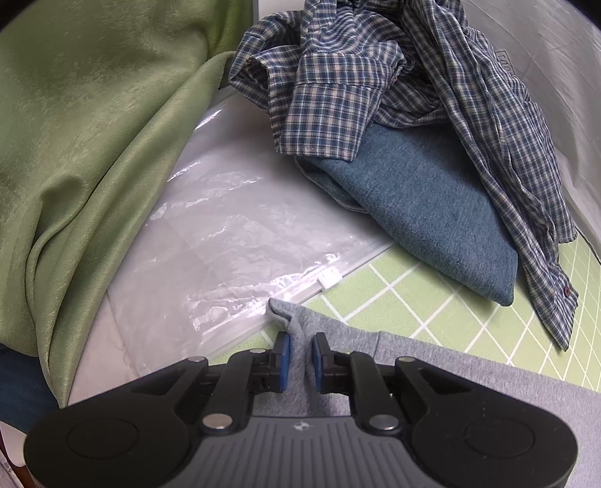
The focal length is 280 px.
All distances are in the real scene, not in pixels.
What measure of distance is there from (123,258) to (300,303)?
0.135 m

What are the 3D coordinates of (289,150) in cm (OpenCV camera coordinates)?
(-1.0, -8.2, 23.6)

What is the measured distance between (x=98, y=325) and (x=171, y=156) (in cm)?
14.9

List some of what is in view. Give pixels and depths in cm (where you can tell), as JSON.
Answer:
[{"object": "clear zip bag", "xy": [240, 240]}, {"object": "green curtain", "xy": [85, 123], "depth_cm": 22.8}, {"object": "green grid mat", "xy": [407, 297], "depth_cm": 19.9}, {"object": "crumpled plaid shirt", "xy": [377, 85], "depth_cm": 22.7}, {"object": "grey hoodie", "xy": [433, 361]}]

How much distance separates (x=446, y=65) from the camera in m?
0.215

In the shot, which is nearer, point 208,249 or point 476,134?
point 208,249

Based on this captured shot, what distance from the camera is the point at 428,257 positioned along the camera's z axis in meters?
0.206

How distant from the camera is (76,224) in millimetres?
152

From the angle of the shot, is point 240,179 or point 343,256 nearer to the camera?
point 343,256

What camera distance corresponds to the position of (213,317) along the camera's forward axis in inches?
6.63

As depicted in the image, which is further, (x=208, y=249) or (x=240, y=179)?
(x=240, y=179)

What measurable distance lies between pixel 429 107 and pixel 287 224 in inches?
7.94

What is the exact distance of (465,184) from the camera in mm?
239

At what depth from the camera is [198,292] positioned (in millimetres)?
178

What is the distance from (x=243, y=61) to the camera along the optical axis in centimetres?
22.9

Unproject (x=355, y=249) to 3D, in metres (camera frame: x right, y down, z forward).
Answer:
(0.043, 0.004, 0.216)

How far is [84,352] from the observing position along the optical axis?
14.1 cm

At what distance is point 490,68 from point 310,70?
198mm
